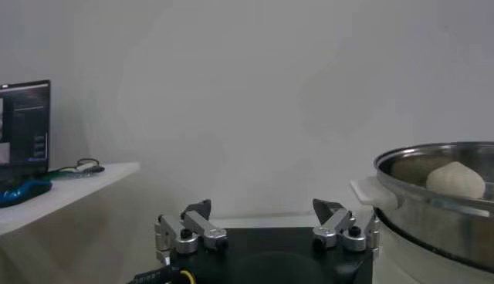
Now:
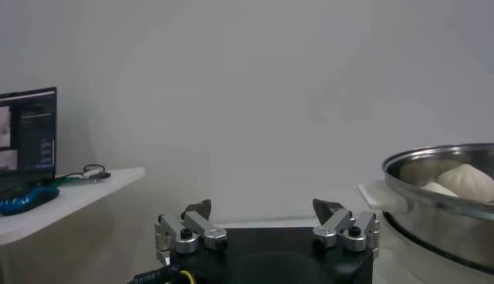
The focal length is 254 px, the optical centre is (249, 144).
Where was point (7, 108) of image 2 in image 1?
[1, 100]
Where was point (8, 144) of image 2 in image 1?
[0, 137]
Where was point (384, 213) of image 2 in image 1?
[375, 209]
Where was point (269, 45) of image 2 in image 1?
[266, 41]
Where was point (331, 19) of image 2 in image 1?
[327, 16]
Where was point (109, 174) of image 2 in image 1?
[103, 168]
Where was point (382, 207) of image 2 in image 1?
[373, 203]
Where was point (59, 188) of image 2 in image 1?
[52, 182]
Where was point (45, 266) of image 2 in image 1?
[38, 260]
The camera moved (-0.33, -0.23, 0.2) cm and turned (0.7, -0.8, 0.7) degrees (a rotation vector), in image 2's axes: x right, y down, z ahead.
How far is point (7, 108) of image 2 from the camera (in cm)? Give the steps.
Same point in image 1: (1, 100)
Lens distortion: small
Without the rotation = (1, 100) rotated by (-0.7, 0.8, -0.7) degrees = (8, 107)
Disparity in x = 8 - 7 = 1 px, too small to triangulate
Estimated depth: about 76.3 cm
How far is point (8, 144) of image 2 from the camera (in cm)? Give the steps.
Same point in image 1: (0, 137)
Lens distortion: small
Without the rotation = (0, 137) rotated by (-0.7, 0.8, -0.7) degrees = (7, 143)
Disparity in x = 7 - 8 = -1 px, too small to triangulate
Estimated depth: about 75.1 cm
